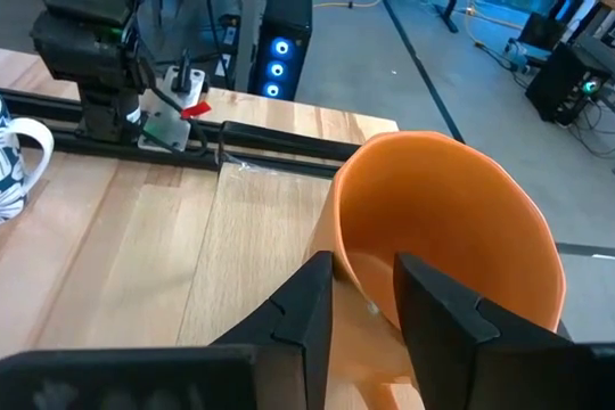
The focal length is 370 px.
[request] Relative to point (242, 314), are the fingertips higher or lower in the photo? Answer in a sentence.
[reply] In the photo, the fingertips appear higher than point (242, 314).
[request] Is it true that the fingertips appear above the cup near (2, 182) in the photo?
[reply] No.
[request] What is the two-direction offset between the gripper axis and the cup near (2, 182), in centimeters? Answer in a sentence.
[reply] To line the gripper up with the cup near (2, 182) in its own frame, it should move 29.4 cm left and 3.8 cm down.
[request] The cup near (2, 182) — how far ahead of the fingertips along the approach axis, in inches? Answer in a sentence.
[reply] Ignoring sideways offset, the cup near (2, 182) is ahead of the fingertips along the approach axis by 7.9 in.
